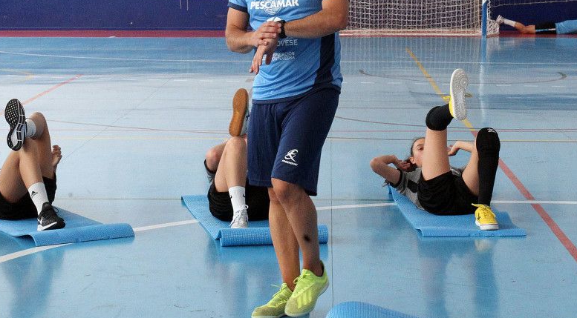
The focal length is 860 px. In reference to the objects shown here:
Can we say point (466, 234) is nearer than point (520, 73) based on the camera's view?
Yes

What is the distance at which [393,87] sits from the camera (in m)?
11.1

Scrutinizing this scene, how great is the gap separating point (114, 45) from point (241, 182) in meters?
13.1

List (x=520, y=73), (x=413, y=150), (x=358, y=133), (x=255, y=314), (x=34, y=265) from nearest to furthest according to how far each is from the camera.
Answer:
1. (x=255, y=314)
2. (x=34, y=265)
3. (x=413, y=150)
4. (x=358, y=133)
5. (x=520, y=73)

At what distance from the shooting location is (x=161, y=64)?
45.3ft

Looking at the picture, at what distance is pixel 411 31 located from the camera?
19.9 m

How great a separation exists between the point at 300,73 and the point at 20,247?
2.06 metres

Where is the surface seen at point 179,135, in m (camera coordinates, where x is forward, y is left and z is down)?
(7.94, 1.00, -0.22)

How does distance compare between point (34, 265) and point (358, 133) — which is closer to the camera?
point (34, 265)

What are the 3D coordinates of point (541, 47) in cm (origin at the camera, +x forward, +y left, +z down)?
(1682, -501, -220)

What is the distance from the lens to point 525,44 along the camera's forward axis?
17.5 metres

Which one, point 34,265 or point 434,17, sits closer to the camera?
point 34,265

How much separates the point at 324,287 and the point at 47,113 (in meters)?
6.12

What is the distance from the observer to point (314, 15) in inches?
133

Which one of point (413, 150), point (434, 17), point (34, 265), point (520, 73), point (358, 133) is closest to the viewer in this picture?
point (34, 265)

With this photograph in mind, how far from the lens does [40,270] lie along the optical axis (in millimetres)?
4383

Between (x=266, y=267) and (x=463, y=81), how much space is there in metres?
1.70

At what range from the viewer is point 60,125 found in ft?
27.7

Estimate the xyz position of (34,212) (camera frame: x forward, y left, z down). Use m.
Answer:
(5.24, 1.51, 0.32)

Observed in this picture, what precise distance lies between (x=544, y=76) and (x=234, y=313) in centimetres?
951

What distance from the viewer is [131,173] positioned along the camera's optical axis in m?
6.47

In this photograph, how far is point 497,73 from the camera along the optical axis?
12486 mm

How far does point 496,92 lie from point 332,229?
6.15 m
